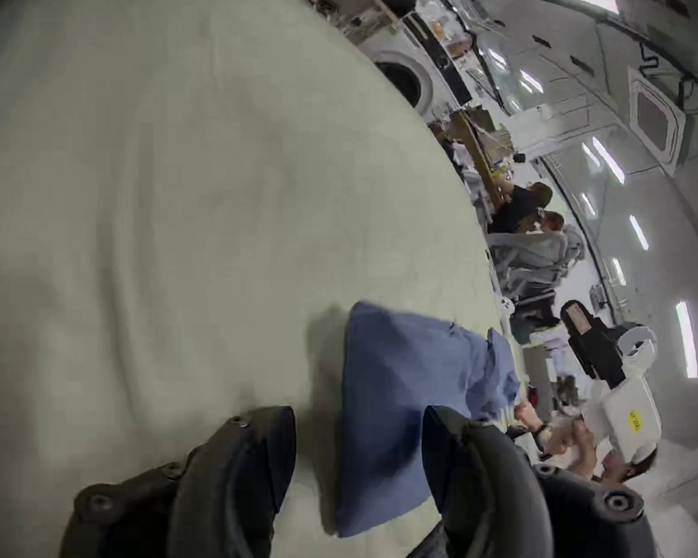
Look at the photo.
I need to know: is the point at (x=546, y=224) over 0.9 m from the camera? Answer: yes
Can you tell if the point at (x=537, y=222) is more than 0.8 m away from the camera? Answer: yes
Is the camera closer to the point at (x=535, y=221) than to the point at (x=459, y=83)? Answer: no
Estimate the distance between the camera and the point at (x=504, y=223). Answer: 1.43 m
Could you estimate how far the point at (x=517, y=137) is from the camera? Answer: 4.74 m
